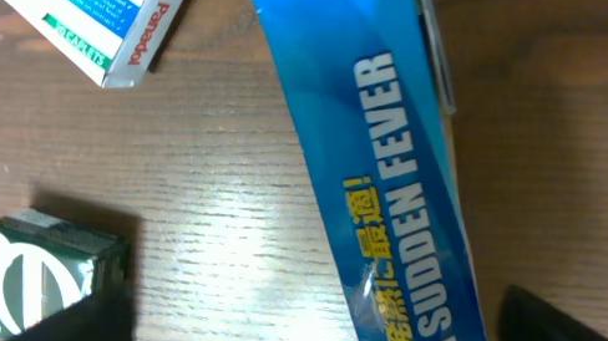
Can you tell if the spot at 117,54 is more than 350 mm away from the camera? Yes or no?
no
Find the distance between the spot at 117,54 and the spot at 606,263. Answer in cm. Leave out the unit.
20.4
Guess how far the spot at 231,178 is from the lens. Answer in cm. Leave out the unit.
18.5
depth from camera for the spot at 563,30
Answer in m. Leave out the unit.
0.139
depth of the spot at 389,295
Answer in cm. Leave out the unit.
6.5
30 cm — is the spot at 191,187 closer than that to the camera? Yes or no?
yes
